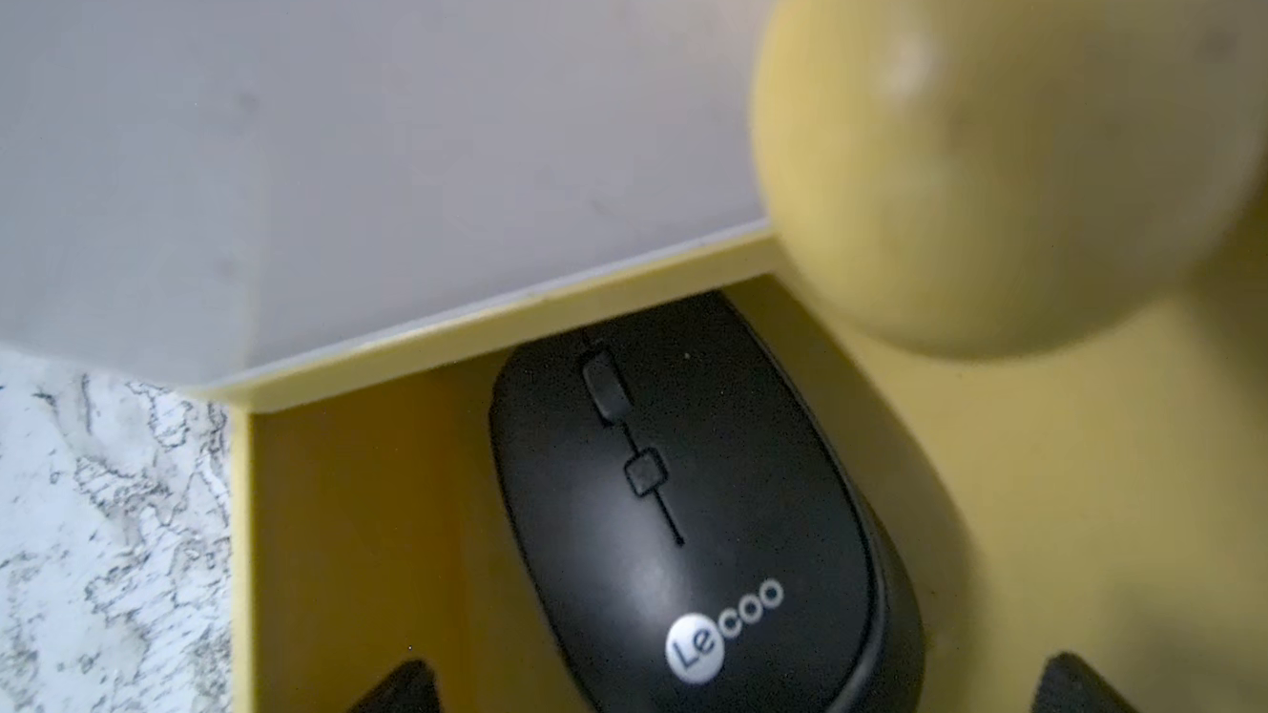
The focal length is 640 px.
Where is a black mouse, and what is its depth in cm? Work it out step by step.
Location: (725, 593)
Edges: (559, 648), (844, 471)
Size in pixels = sqrt((844 - 559)**2 + (648 - 471)**2) = 335 px
Real size ~ 5.6 cm
Distance from the camera = focal length * real size / size in pixels = 640 * 5.6 / 335 = 10.7 cm
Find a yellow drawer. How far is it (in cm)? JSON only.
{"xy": [1183, 497], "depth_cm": 12.4}
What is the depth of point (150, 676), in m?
0.150
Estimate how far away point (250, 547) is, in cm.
9.2
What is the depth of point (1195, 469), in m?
0.125
